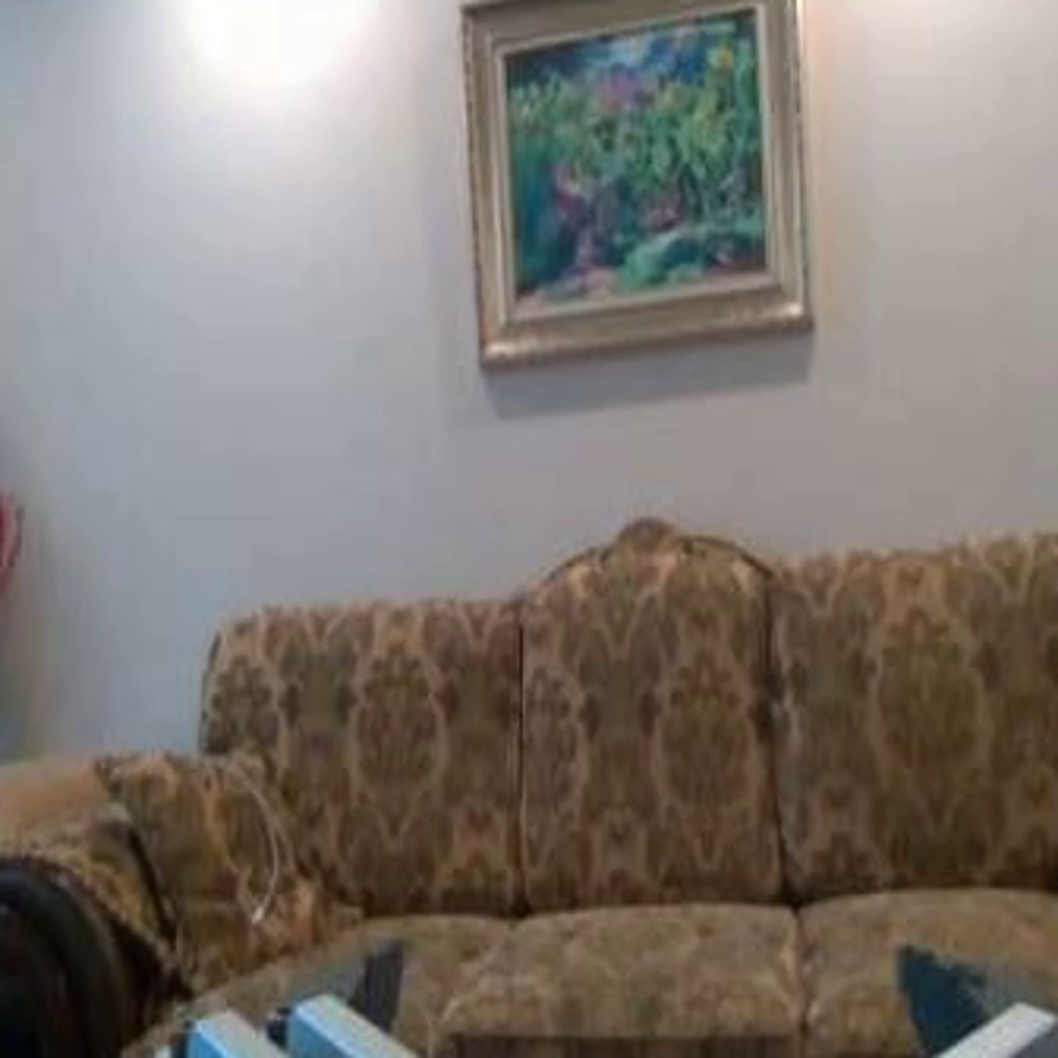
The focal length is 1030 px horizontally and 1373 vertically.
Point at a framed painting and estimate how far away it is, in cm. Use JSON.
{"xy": [631, 99], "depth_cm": 237.3}
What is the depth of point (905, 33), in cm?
227.6
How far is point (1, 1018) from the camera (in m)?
1.728
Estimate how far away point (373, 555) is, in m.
2.516
